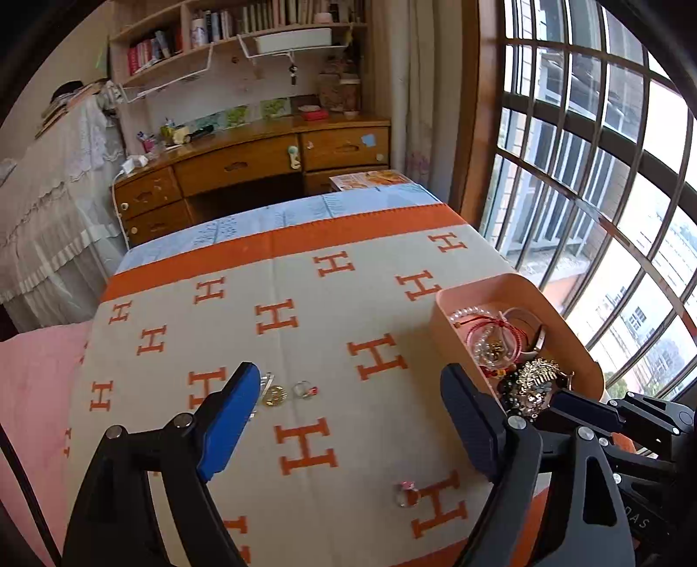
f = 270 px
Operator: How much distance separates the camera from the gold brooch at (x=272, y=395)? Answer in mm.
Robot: 228 mm
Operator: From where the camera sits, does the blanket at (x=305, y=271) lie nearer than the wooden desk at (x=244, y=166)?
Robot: Yes
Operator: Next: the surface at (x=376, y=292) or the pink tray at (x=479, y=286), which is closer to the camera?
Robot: The pink tray at (x=479, y=286)
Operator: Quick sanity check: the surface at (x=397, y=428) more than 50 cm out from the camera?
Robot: No
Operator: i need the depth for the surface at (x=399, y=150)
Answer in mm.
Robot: 915 mm
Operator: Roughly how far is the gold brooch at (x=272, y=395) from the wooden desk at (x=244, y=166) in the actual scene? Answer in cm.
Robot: 90.5 cm
